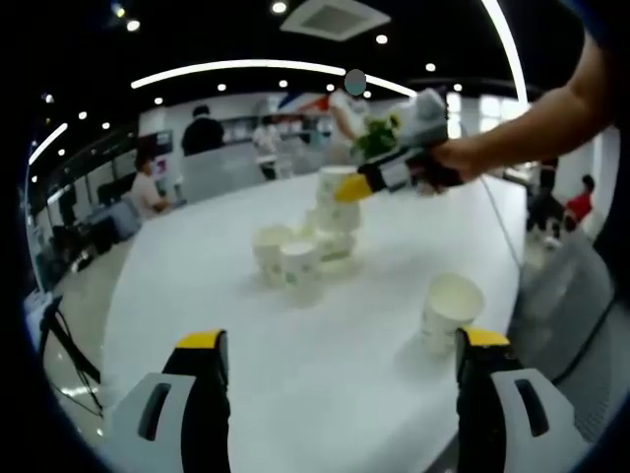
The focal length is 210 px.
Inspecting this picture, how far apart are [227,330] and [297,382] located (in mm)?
130

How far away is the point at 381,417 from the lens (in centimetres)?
15.0

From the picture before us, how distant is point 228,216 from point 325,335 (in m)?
0.598

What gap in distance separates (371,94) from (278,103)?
2.904 meters

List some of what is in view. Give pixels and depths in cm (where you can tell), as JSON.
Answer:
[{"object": "tripod", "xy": [68, 344]}, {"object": "white paper cup", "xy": [335, 183], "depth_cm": 26.5}, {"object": "lone cup", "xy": [451, 310], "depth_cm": 16.9}, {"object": "white table", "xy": [296, 384], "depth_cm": 18.8}]

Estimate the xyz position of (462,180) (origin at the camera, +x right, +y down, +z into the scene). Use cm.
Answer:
(19.3, -9.4, 27.1)

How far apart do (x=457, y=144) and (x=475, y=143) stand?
37 millimetres

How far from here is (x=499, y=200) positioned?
0.792 metres

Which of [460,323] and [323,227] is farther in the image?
[323,227]

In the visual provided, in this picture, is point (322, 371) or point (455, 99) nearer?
point (322, 371)

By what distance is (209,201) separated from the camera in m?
0.904

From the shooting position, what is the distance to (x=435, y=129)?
0.222m

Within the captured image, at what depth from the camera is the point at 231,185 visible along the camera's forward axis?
1.023m

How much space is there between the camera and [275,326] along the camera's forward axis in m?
0.264

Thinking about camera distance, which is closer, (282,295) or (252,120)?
(282,295)

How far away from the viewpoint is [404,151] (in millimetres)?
280

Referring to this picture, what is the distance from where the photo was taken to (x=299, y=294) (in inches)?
11.59

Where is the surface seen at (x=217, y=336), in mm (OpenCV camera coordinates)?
(-62, 49, 89)
